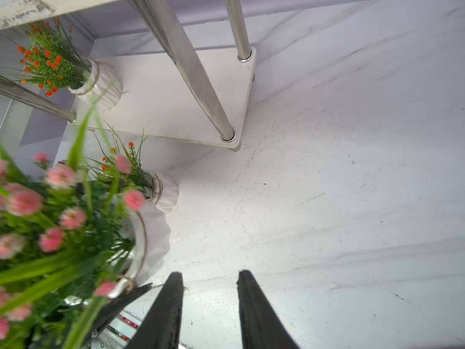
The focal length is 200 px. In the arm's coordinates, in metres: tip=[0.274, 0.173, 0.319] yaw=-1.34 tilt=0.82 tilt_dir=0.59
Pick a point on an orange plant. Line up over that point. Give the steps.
Orange plant: pixel (53, 67)
Going straight down, the gripper lands at: (265, 246)
Offset right in the picture ≈ -0.328 m
Offset up in the picture ≈ 0.284 m
Picture right, in the arm's axes = (cos(yaw), sin(yaw)) = (cos(-1.34), sin(-1.34)) = (0.229, -0.973)
Picture up, in the arm's axes = (-sin(yaw), cos(yaw)) = (0.973, 0.229)
Move = offset right · picture right + offset up · picture up = -0.328 · (0.229, -0.973) + 0.284 · (0.973, 0.229) = (0.201, 0.384) m
Target = tip + move = (0.274, 0.173) + (0.201, 0.384) = (0.475, 0.557) m
Length of the move = √(0.201² + 0.384²) = 0.433 m
Lined up to begin with (within 0.02 m)? 0.433 ≥ 0.02, so no
